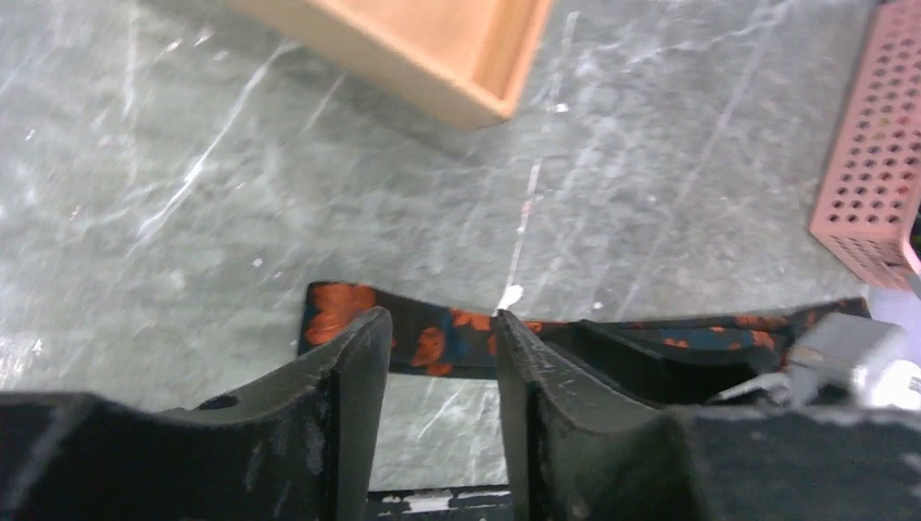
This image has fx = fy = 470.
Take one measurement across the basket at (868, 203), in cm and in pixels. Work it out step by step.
True size ≈ 25.8 cm
Edge pixels: (865, 49), (865, 280)
Apparent size = 280 − 49 = 231 px
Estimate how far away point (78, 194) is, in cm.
18.6
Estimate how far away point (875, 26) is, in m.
0.505
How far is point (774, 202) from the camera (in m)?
0.454
